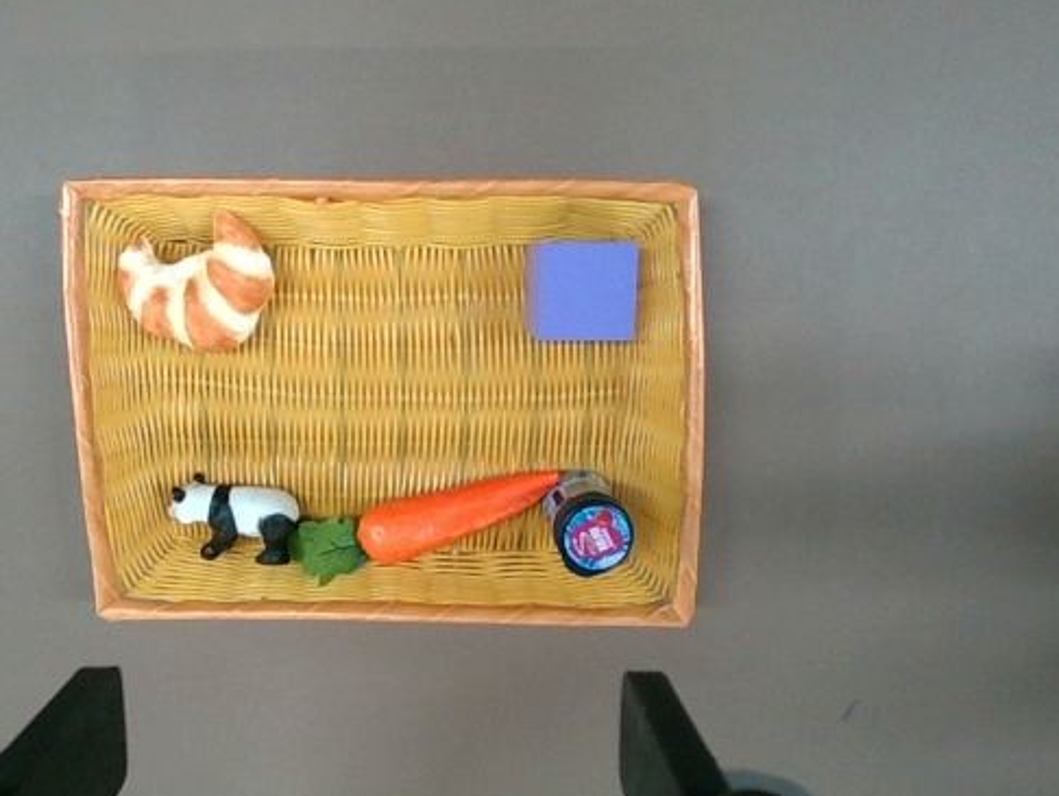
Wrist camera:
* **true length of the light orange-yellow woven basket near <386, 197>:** 15.7 inches.
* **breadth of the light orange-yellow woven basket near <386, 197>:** 11.0 inches.
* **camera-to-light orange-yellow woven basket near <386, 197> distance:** 20.7 inches.
